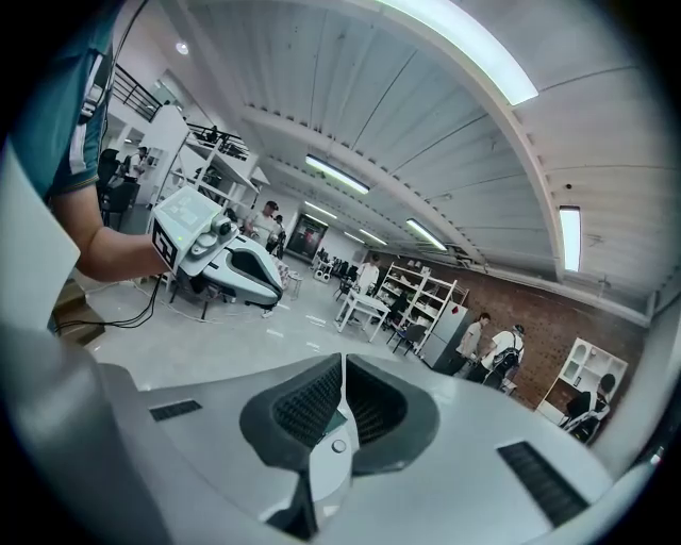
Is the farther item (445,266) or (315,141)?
(445,266)

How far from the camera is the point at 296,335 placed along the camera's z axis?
2763mm

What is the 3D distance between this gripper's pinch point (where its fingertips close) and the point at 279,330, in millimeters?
2945

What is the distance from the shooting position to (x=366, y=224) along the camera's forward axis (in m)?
6.168

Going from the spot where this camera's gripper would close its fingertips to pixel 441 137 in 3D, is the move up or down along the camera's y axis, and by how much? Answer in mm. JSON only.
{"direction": "up", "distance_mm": 1808}

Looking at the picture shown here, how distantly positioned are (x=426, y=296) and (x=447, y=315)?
1625 mm

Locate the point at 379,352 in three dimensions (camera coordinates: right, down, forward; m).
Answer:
(0.867, 1.822, 3.456)

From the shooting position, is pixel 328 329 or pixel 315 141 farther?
pixel 328 329

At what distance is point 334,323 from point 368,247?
3830 mm

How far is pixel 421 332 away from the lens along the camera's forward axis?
3531 mm

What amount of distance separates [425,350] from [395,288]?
9.065 feet

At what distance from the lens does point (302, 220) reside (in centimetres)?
614.9

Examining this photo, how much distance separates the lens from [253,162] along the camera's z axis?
3.740 meters

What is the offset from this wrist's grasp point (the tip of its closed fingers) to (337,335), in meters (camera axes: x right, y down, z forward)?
(-0.083, 1.326, 3.352)

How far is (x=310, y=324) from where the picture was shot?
3426 millimetres

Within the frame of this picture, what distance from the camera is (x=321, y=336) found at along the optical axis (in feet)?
10.277

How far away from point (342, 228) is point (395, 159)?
4063 millimetres

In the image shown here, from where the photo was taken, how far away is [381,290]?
22.665 ft

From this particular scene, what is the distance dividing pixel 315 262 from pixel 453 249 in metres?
5.090

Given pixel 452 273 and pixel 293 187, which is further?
pixel 293 187

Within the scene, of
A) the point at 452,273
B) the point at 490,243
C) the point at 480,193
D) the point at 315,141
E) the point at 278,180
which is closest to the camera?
the point at 480,193

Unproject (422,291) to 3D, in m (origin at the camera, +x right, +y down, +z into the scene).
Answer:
(2.740, 0.573, 5.084)

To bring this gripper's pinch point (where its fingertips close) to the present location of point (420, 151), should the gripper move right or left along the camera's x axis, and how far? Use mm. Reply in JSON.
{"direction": "right", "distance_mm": 1195}

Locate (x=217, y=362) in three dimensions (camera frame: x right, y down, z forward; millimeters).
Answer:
(-1428, 1015, 1437)

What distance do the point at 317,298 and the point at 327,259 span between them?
1.886 m

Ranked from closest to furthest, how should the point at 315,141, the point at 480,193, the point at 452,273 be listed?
the point at 480,193, the point at 315,141, the point at 452,273

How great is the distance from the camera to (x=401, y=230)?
5714mm
